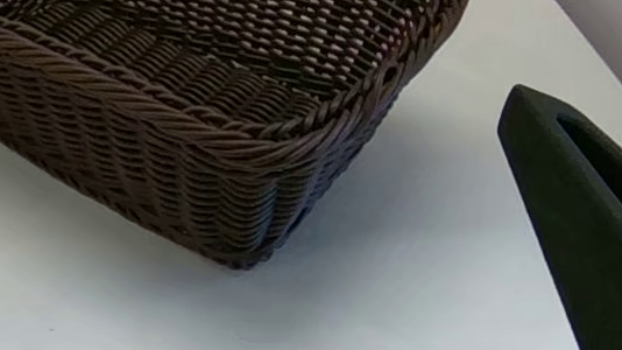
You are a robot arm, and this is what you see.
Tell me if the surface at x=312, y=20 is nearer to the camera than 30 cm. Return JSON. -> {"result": false}
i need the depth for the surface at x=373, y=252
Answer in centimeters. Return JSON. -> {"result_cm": 37.0}
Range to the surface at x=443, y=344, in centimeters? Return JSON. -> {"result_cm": 33.4}
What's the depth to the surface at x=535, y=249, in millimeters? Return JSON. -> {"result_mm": 386}
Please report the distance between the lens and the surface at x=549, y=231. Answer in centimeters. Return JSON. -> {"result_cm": 11.8}
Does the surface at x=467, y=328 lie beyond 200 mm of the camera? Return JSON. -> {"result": true}
